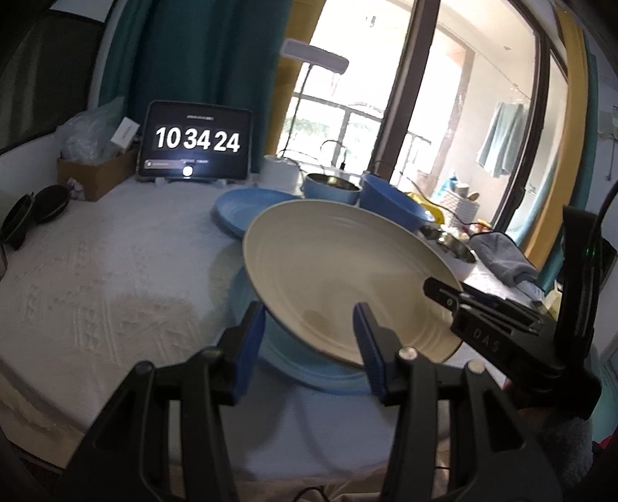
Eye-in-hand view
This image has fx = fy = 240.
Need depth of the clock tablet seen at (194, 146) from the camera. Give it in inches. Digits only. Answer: 16.7
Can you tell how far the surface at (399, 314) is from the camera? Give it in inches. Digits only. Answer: 6.9
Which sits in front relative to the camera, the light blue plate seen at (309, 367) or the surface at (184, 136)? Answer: light blue plate seen at (309, 367)
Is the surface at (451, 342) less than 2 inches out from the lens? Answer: no
